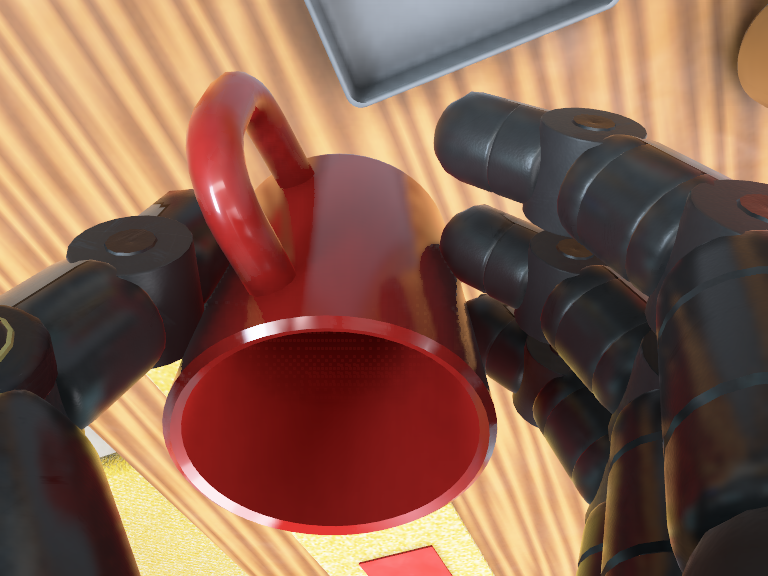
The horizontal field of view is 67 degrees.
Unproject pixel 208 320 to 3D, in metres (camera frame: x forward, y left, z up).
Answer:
(0.128, 0.038, -0.007)

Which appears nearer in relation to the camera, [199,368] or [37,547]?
[37,547]

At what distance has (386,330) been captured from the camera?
0.113m

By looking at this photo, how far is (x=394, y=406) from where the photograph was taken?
0.181m

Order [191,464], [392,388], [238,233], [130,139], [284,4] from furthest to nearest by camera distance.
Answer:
1. [130,139]
2. [284,4]
3. [392,388]
4. [191,464]
5. [238,233]

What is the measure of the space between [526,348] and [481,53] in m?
0.187

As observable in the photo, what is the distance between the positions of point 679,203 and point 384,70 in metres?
0.249

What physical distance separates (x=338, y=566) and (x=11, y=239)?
43.8cm

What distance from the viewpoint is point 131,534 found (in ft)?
3.372

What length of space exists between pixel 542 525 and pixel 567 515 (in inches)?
1.07

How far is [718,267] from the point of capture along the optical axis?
0.255 ft

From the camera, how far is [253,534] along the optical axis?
1.892 feet

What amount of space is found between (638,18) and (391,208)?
0.233m

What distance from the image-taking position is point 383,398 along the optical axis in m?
0.186

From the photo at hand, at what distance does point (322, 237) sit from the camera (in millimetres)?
136

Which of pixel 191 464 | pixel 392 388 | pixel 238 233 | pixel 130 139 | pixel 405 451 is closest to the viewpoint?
pixel 238 233

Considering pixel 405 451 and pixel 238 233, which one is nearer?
pixel 238 233

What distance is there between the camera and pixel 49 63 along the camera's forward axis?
315 millimetres

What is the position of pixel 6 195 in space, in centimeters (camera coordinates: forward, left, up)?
(36.0, 23.3, 5.7)

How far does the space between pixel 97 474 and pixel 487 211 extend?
0.107 m

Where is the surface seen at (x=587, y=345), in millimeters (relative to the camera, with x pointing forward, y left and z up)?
(120, -42, -12)

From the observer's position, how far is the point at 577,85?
32.5 centimetres

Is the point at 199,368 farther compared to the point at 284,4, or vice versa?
the point at 284,4
